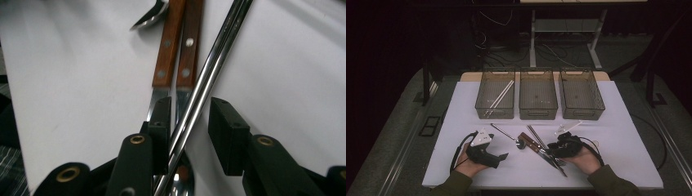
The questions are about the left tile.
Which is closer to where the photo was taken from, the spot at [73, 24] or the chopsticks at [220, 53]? the chopsticks at [220, 53]
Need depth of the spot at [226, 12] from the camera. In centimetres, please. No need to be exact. 15 centimetres
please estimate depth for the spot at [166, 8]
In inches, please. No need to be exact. 6 inches
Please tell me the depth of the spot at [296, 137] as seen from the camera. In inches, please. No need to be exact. 4 inches
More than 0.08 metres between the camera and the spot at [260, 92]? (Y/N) Y
